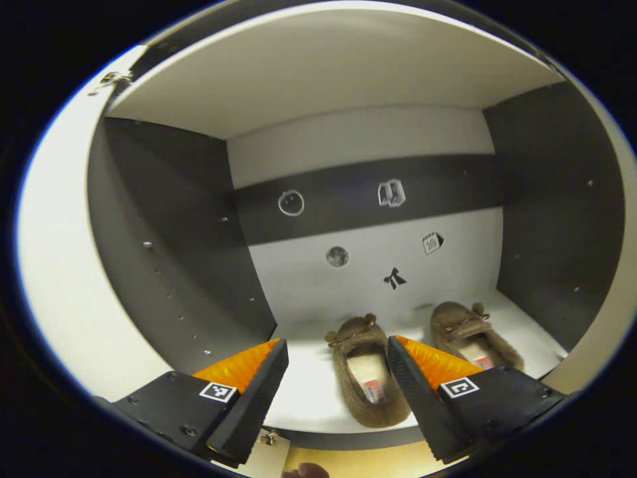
Prompt: closer to camera: the spot at [414, 175] or the spot at [421, 380]?
Response: The spot at [421, 380]

Prompt: closer to camera: the spot at [389, 330] or the spot at [412, 123]?
Response: The spot at [412, 123]

Prompt: please estimate depth for the spot at [447, 180]
A rough figure will do.
Response: 30 cm

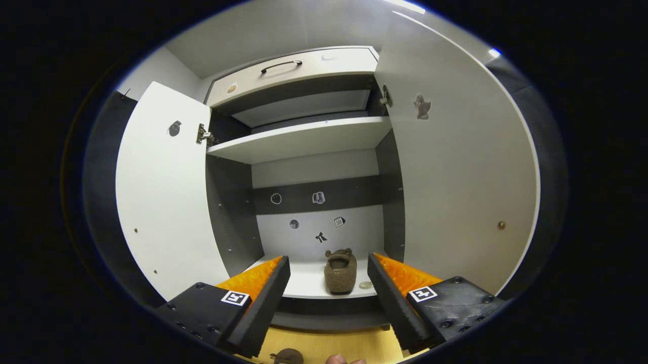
Prompt: closer to camera: the spot at [196, 186] or the spot at [420, 280]?
Response: The spot at [420, 280]

Prompt: closer to camera: the spot at [381, 235] or the spot at [311, 131]?
Response: The spot at [311, 131]

Prompt: please estimate depth for the spot at [204, 250]
A rough figure will do.
Response: 28 cm

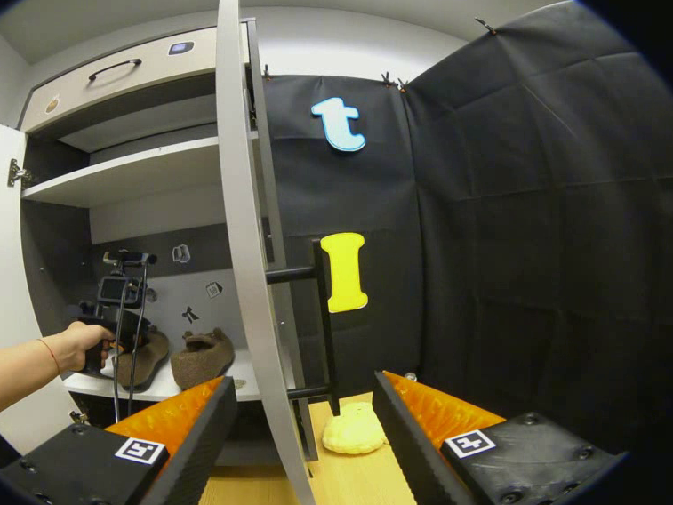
Prompt: closer to camera: the spot at [260, 458] or the spot at [383, 43]?
Response: The spot at [260, 458]

Prompt: closer to camera: the spot at [368, 459] or the spot at [388, 267]?
Response: The spot at [368, 459]

Prompt: please estimate depth for the spot at [280, 197]
A rough figure will do.
Response: 96 cm

